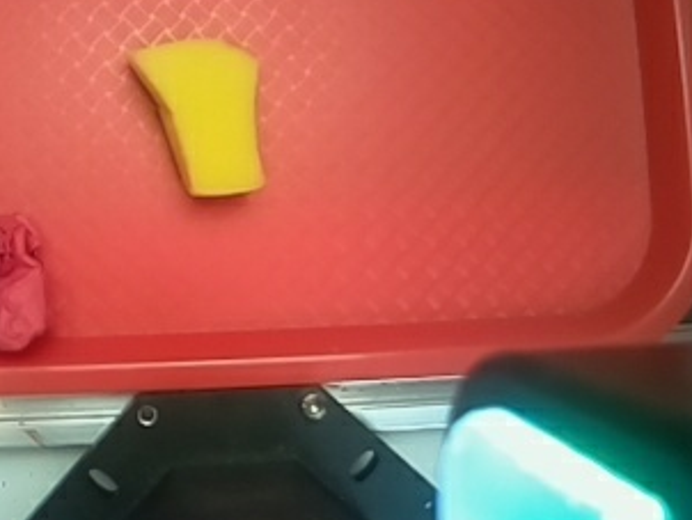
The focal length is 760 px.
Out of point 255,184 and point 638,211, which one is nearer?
point 255,184

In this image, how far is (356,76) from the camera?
0.297 m

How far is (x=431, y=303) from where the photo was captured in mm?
306

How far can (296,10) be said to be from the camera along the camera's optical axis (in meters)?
0.291

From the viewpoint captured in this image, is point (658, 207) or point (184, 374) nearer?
point (184, 374)

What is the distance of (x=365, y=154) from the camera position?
0.298 metres

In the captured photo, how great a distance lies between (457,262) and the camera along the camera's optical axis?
30.8cm

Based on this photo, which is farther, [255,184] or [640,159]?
[640,159]

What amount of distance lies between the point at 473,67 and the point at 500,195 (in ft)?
0.169

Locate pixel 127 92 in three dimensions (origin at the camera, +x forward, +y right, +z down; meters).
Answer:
(0.276, -0.081, -0.063)

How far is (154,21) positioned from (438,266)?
145 mm

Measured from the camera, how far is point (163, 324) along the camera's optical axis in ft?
0.926

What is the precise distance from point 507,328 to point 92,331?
15.8cm

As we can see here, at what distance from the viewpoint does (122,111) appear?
0.276 meters

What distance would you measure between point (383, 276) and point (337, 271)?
0.059 feet

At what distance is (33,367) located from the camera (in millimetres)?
258

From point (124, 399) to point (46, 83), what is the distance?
0.407 feet

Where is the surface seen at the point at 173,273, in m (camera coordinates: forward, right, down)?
(0.282, -0.064, 0.006)

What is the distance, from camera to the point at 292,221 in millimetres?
293

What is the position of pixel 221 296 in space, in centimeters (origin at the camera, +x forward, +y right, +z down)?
(28.7, -4.6, 1.4)

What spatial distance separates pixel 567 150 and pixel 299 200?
10.9 centimetres
